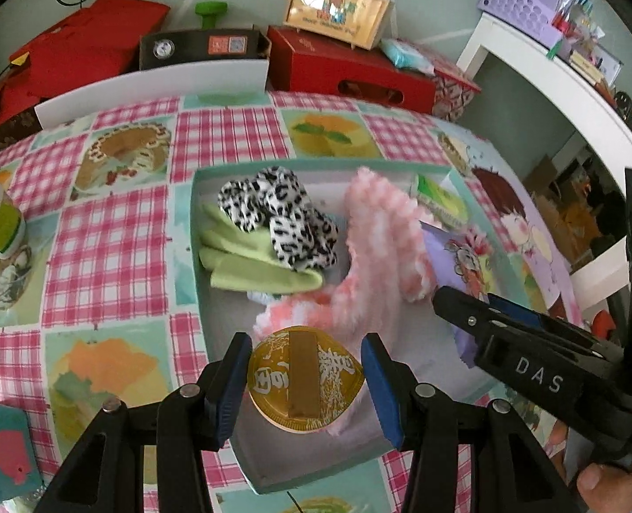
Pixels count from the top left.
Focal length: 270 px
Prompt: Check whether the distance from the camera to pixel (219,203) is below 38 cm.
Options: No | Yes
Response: Yes

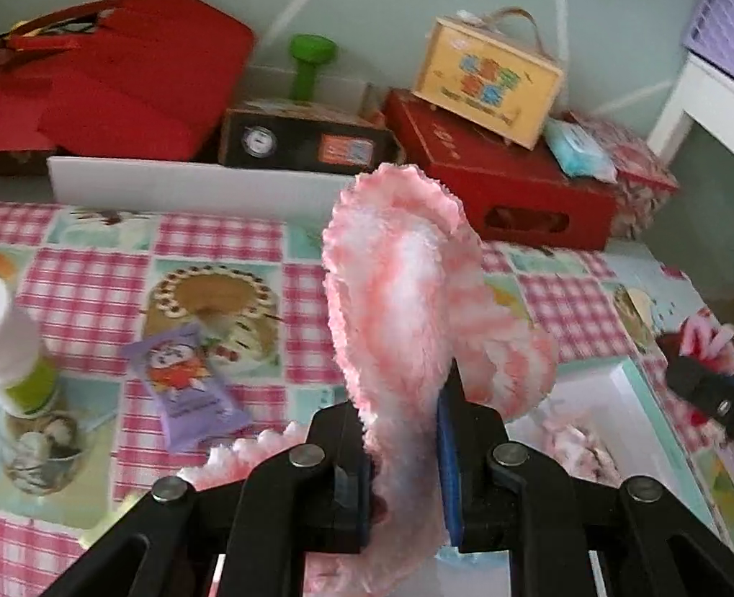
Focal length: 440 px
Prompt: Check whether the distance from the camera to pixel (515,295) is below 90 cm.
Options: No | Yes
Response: Yes

